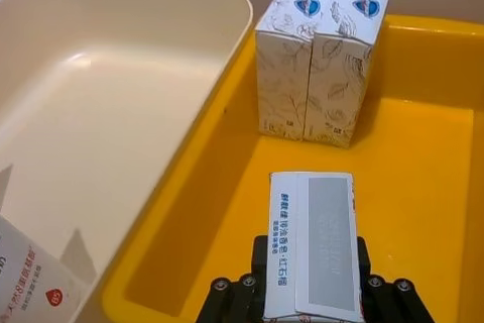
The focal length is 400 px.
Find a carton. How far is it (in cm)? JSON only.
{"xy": [347, 32], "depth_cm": 22.2}
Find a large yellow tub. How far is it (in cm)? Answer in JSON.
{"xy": [432, 156], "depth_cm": 29.0}
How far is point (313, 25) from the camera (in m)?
0.235
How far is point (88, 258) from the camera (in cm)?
28.0
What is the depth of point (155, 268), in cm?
20.6
